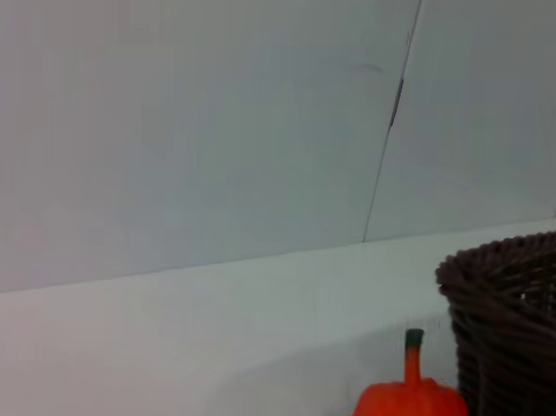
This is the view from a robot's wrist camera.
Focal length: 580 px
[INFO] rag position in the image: No rag in this image
[INFO] depth margin pixel 133,270 over the basket wall at 526,326 (mm): 240
